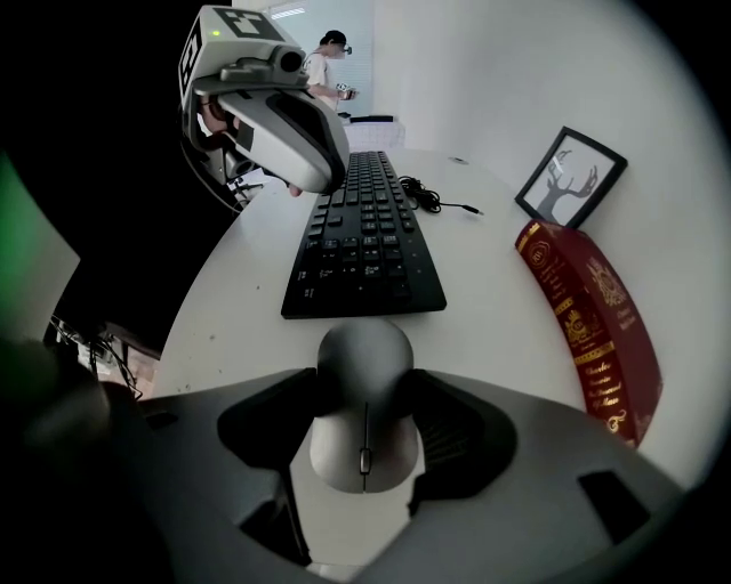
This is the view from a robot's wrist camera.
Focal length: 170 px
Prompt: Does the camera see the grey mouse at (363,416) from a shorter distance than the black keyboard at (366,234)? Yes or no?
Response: yes

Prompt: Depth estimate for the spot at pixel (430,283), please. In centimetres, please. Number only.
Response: 13.1

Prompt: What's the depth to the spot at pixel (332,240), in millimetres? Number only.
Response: 165

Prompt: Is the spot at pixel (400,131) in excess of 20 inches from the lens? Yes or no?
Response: yes

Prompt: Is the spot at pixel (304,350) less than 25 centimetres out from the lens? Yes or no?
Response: yes

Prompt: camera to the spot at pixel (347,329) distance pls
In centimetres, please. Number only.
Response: 10.7

